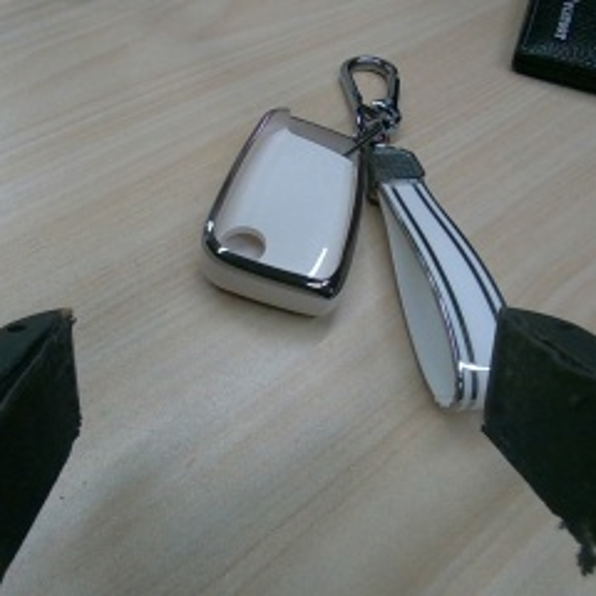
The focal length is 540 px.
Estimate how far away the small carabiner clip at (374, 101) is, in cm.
20.9
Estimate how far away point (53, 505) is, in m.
0.12
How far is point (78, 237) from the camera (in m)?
0.16
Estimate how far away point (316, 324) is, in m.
0.15
